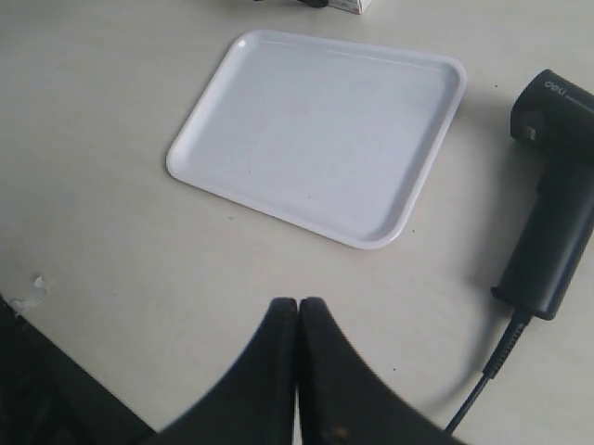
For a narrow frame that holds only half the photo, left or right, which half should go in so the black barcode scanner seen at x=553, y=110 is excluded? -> left
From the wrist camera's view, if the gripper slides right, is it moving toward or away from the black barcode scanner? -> toward
